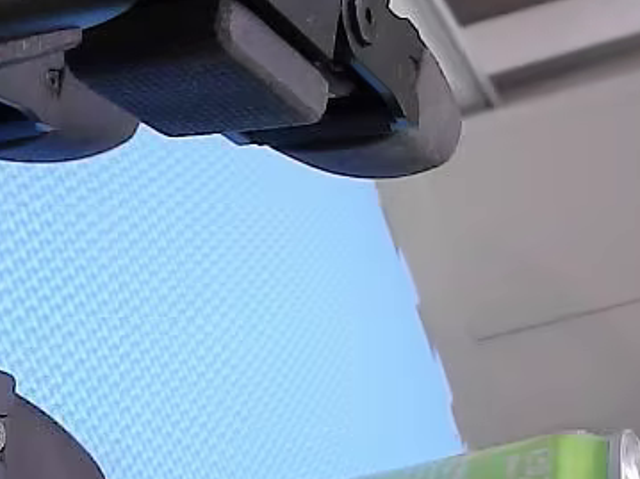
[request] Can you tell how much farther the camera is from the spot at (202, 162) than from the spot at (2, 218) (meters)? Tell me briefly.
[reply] 0.134 m farther.
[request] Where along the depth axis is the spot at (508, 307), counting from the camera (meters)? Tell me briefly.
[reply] Looks like 2.485 m.
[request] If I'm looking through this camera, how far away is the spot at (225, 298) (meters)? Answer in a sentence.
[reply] It's roughly 0.414 m from the lens.
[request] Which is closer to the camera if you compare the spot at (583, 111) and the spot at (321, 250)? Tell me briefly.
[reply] Closer: the spot at (321, 250)
